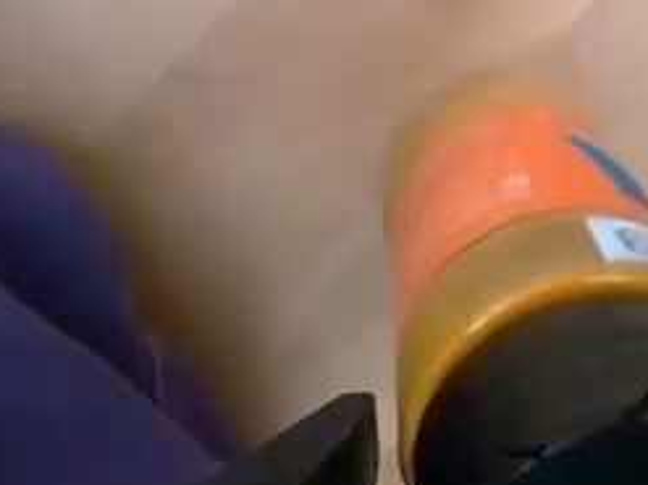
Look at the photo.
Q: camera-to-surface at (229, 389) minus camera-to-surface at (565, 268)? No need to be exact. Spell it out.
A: Four inches
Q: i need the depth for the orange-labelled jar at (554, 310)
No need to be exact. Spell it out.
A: Three inches
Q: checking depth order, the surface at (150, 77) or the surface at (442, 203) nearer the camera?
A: The surface at (442, 203)
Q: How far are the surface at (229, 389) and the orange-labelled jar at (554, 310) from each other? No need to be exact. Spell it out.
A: Five inches
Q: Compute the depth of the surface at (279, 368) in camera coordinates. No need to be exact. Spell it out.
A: Eight inches
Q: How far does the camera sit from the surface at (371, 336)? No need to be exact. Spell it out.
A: Eight inches
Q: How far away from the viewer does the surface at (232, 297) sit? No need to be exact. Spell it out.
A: Seven inches
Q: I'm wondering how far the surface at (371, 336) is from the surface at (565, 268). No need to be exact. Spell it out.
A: Four inches
